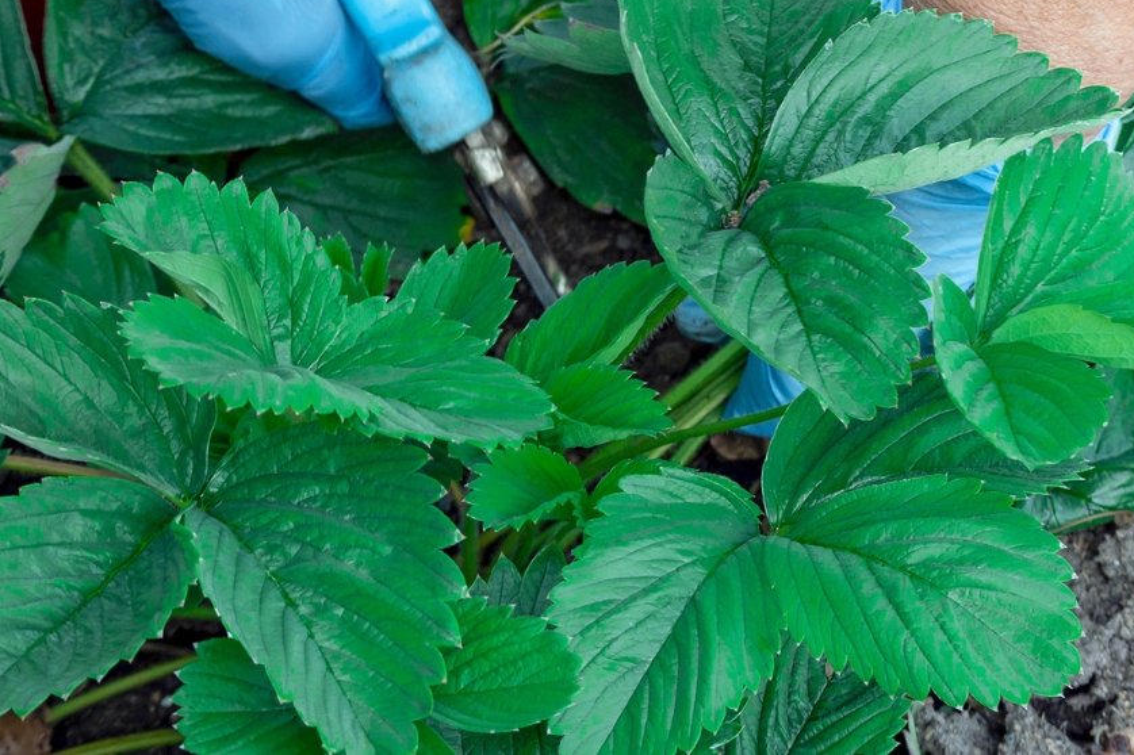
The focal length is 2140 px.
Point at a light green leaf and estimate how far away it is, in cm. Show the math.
Pixel: (919, 103)
Opposite edges: (767, 129), (1104, 91)
Apparent size = sqrt((1104 - 767)^2 + (129 - 91)^2) = 339 px
Real size: about 9.3 cm
Depth = focal length * real size / apparent size = 2140 * 9.3 / 339 = 58.7 cm
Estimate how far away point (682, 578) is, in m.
0.56
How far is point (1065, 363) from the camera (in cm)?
55.5
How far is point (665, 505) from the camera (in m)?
0.58
